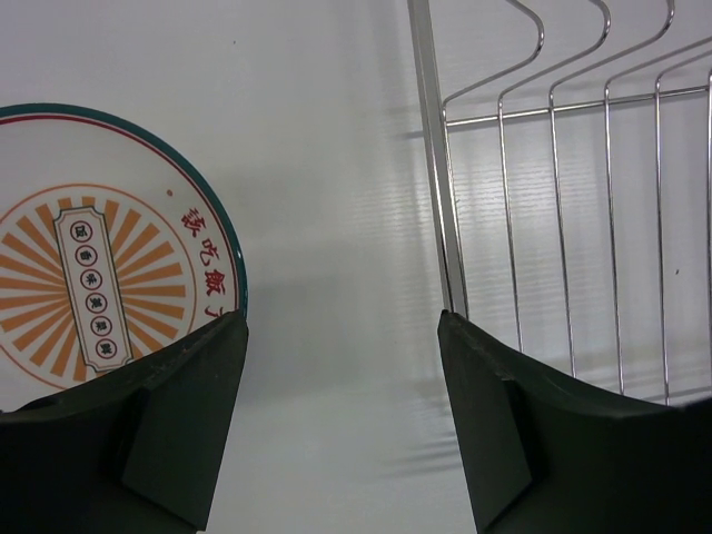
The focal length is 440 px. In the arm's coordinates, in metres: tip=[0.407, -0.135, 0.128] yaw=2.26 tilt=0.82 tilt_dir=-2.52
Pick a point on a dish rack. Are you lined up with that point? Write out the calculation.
Dish rack: at (592, 280)
Where the gripper would land if lowered straight down: (334, 287)
Gap right in the picture: about 0.162 m
Gap up in the picture: about 0.001 m
Picture right, in the arm's axes = (cos(yaw), sin(yaw)) = (cos(2.26), sin(2.26)) = (-0.636, 0.772)
Picture up, in the arm's axes = (-sin(yaw), cos(yaw)) = (-0.772, -0.636)
Move = gap right * picture right + gap up * picture up = 0.162 * (-0.636, 0.772) + 0.001 * (-0.772, -0.636) = (-0.104, 0.124) m
New position = tip + move = (0.407, -0.135) + (-0.104, 0.124) = (0.303, -0.011) m
Distance to move = sqrt((-0.104)^2 + 0.124^2) = 0.162 m
Lined up (within 0.02 m)? 0.162 >= 0.02, so no
